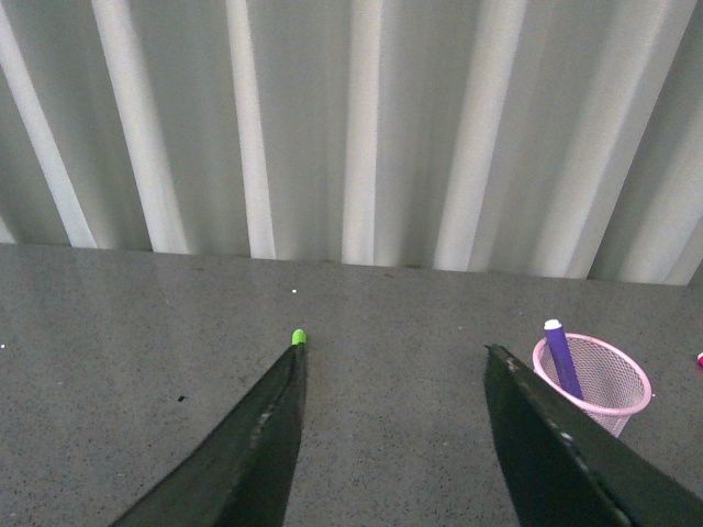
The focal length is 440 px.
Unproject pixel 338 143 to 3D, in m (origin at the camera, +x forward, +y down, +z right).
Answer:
(0.602, -0.174, -0.017)

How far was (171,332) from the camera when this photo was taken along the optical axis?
526 mm

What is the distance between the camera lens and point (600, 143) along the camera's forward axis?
56.3 cm

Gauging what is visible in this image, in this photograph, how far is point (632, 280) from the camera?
0.692m

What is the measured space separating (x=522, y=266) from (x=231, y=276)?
0.459m

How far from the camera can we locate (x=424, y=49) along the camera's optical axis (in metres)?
0.528

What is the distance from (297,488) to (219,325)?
0.792ft

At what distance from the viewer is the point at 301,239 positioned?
2.252 ft

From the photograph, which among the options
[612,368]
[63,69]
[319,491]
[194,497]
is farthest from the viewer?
[63,69]

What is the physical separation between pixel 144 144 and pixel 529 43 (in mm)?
502

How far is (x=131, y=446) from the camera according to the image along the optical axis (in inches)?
15.39

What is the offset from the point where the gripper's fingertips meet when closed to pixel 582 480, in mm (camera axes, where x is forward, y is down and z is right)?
(-38, 10, 25)

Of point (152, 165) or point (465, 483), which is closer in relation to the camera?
point (465, 483)

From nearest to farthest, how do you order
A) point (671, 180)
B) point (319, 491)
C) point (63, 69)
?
point (319, 491), point (63, 69), point (671, 180)

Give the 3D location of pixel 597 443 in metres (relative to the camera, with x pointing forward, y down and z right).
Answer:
(0.068, 0.027, 0.038)

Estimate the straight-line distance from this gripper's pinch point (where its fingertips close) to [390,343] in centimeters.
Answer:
43.2

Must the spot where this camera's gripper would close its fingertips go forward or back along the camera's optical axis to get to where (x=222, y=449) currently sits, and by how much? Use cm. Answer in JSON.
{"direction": "back", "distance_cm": 3.5}

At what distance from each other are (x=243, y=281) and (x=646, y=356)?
53.0cm

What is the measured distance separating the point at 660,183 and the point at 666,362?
10.28 inches

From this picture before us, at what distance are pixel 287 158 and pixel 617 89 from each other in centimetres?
42.4

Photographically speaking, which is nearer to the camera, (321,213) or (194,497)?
(194,497)

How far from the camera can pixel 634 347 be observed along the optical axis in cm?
54.0

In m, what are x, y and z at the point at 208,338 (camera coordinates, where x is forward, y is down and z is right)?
(0.519, 0.082, -0.170)

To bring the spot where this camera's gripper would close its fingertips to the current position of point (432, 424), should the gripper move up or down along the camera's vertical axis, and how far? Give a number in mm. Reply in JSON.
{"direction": "down", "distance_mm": 129}

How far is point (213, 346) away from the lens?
19.99 inches

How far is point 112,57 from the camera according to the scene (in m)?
0.525

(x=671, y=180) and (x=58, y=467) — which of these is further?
(x=671, y=180)
